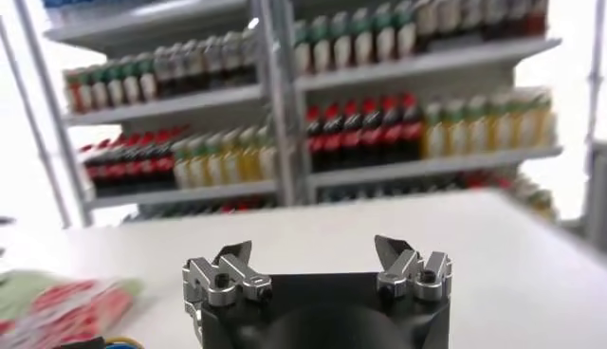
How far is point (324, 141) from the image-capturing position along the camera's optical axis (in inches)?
46.37

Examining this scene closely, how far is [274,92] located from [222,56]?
319 mm

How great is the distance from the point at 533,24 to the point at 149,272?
129.5cm

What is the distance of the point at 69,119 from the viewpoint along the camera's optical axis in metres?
1.298

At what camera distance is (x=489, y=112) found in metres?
1.073

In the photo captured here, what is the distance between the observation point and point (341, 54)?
1126mm

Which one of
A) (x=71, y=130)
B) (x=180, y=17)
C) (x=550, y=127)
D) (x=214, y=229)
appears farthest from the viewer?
(x=71, y=130)

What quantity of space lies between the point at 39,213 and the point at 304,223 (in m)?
2.513

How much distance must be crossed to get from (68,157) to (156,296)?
2.109 metres

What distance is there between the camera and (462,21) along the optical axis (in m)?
1.049

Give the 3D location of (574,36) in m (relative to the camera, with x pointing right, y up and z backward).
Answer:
(1.109, 0.586, -1.296)

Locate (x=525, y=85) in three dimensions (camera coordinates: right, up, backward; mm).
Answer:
(837, 352, -1191)

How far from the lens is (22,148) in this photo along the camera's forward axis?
2108 mm

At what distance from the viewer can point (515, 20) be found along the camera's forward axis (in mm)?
1025

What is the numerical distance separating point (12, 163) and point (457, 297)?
284.4cm

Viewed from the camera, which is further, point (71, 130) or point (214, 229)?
point (71, 130)

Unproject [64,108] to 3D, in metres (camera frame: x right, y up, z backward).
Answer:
(-1.167, 0.334, -1.498)

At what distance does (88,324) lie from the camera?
0.361 metres

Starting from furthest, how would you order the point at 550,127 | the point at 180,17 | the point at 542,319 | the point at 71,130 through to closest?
the point at 71,130 → the point at 180,17 → the point at 550,127 → the point at 542,319

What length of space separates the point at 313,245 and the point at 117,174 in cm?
115.9

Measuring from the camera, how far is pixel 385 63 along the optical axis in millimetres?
1112

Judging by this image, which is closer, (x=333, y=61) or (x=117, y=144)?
(x=333, y=61)

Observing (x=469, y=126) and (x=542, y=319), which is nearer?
(x=542, y=319)
